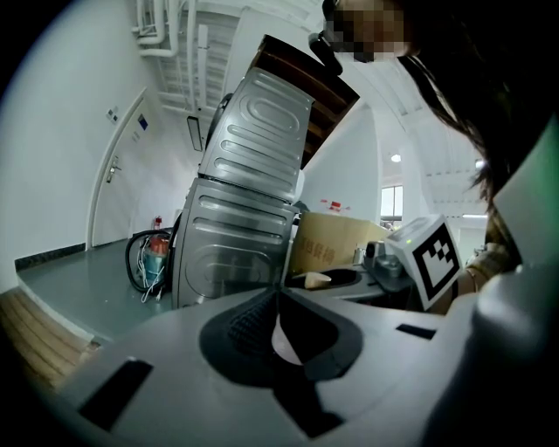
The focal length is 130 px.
Query: Let me know the depth of the cardboard box @ <336, 245>. Answer in cm. Round it. Don't use digits.
Result: sixty-five centimetres
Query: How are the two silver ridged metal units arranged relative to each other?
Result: One on top of the other
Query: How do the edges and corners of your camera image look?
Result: Dark and vignetted
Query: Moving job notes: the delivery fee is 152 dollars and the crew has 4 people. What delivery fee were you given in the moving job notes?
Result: The delivery fee is 152 dollars.
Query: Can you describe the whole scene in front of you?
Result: I see a bright indoor space with white walls, a white door on the left and exposed pipes and beams overhead. Two silver metal units with ridged panels are stacked in the middle, with a tan box to their right. A person with a blurred face leans in at the upper right, near a white object bearing a black-and-white square marker.
